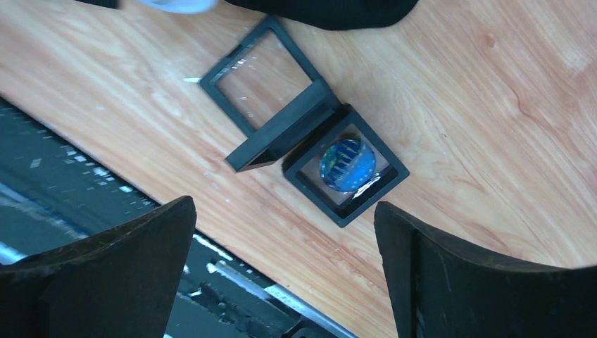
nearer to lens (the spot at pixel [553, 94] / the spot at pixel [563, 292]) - The spot at pixel [563, 292].
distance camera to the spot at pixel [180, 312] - 29 cm.
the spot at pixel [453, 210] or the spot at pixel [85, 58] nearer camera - The spot at pixel [85, 58].
